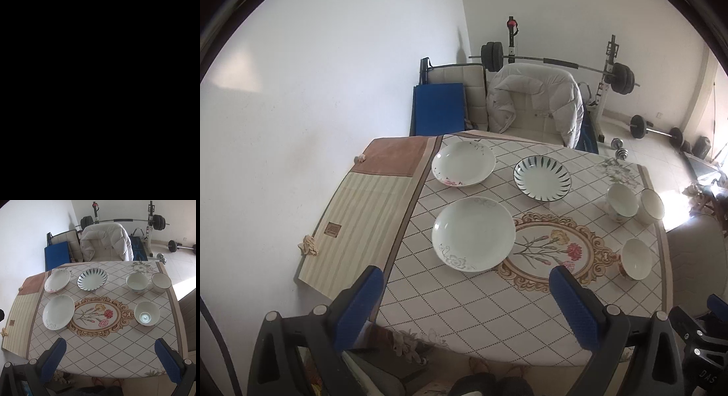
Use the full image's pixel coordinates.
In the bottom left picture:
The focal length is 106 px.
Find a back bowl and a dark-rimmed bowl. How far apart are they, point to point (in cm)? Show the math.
Back bowl: at (137, 283), depth ≈ 54.8 cm
Dark-rimmed bowl: at (161, 282), depth ≈ 52.2 cm
Gap across the image ≈ 13.6 cm
Depth gap = 54.8 - 52.2 = 2.6 cm
Straight-line distance = sqrt(gap across the image^2 + depth gap^2) = sqrt(13.6^2 + 2.6^2) = 13.8 cm
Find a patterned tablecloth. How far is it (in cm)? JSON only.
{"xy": [104, 346], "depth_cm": 41.7}
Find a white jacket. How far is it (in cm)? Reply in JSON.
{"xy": [106, 241], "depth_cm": 95.2}
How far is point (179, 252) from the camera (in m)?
1.700
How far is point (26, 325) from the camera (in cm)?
50.3
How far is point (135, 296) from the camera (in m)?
0.510
